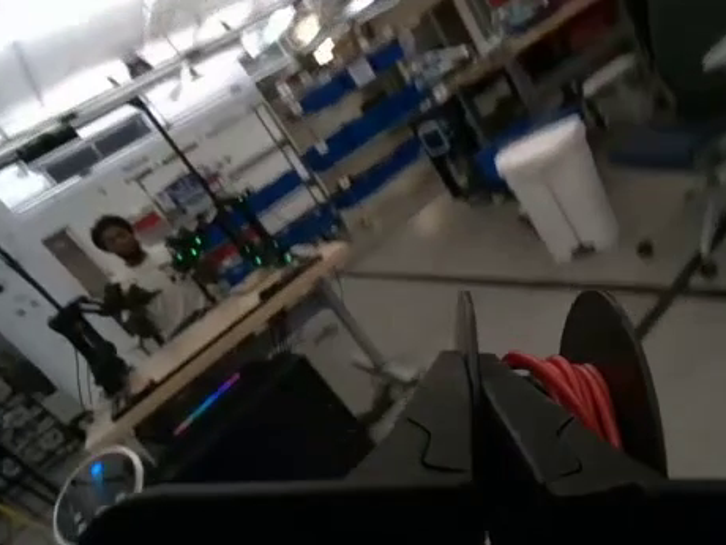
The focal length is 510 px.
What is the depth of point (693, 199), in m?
2.350
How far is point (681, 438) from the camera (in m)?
1.412
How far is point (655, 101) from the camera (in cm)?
230.6
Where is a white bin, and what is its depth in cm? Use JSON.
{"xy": [546, 165], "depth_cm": 239.2}
